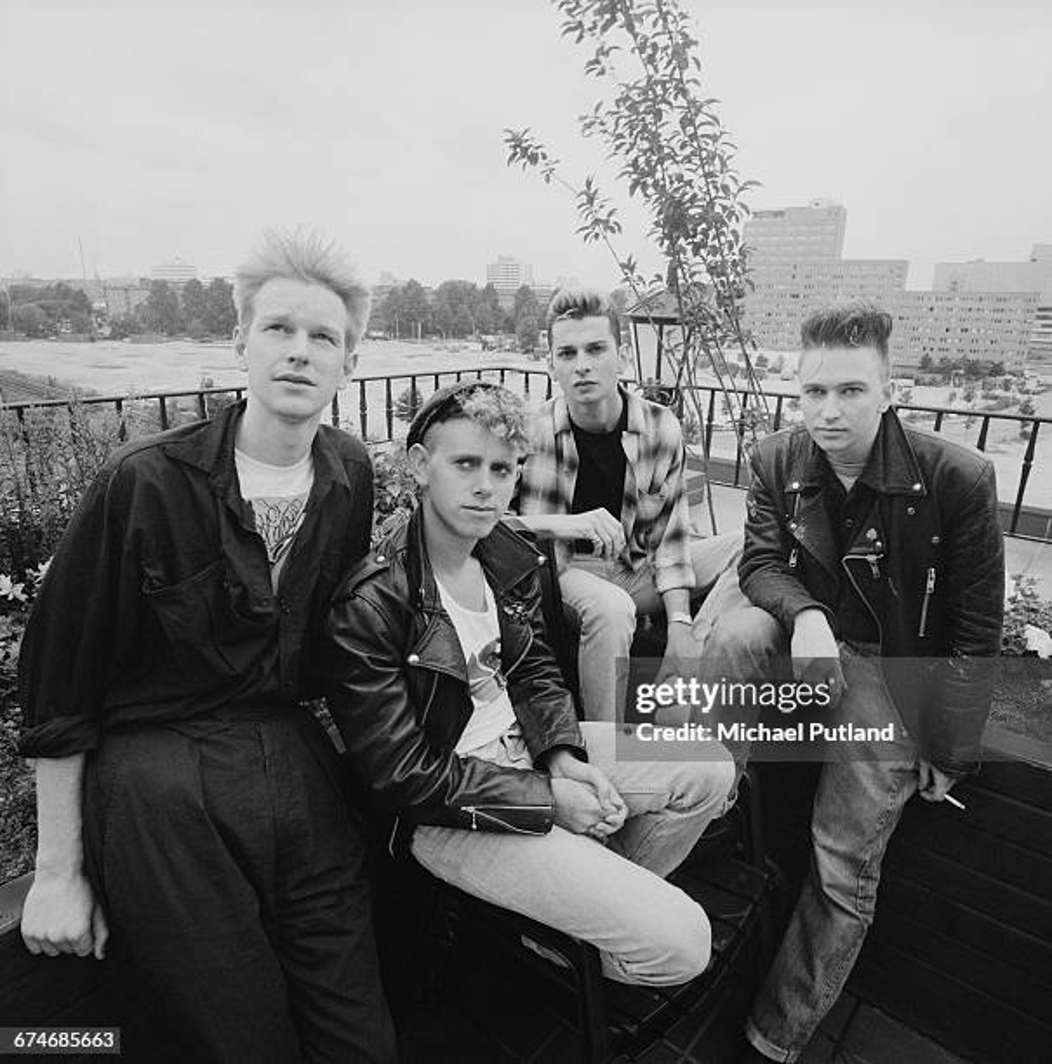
Q: How far into the scene is the man with short hair at [214, 699], counting from the camera? No need to be exact.
A: About 1.1 metres.
Q: Does the gap between the lens and point [668, 68] exceed 0.9 metres?
A: Yes.
Q: How much farther away does the man in plaid shirt at [621, 512] sit than the blue jeans at [837, 868]? No need to be exact.
A: About 0.4 metres.
Q: How far apart are the man in plaid shirt at [621, 512] and the man with short hair at [214, 699] in real space, point to point? No need to be exact.
A: About 1.0 metres.
Q: Guess how far point [969, 689] is from the lens. No need to be exact.
A: About 1.3 metres.
Q: What distance is point [120, 857] from the camera at? No need to be exact.
A: About 1.0 metres.
